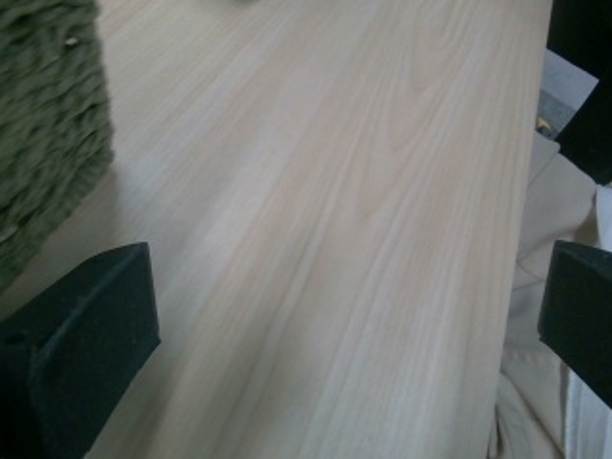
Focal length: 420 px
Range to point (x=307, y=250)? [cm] 15.0 cm
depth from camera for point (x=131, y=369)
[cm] 8.1 cm
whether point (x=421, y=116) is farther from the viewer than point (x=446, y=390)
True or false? true
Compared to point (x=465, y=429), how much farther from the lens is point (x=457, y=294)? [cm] 2.3 cm
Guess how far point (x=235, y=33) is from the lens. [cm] 18.1 cm
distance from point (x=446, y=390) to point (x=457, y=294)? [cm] 3.8 cm
